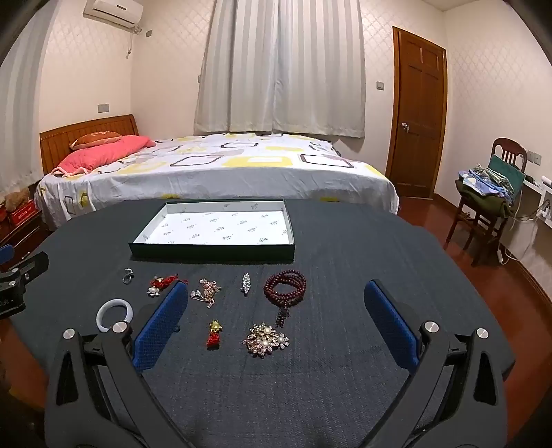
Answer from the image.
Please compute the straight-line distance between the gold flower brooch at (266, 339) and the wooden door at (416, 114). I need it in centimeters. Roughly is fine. 254 centimeters
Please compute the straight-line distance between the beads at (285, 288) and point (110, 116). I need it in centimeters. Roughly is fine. 242 centimeters
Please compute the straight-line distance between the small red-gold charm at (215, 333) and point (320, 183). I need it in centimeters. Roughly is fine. 59 centimeters
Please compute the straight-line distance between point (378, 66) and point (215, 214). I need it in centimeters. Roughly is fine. 224 centimeters
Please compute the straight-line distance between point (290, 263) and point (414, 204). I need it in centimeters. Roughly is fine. 230 centimeters
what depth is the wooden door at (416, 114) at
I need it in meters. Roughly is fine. 1.73 meters
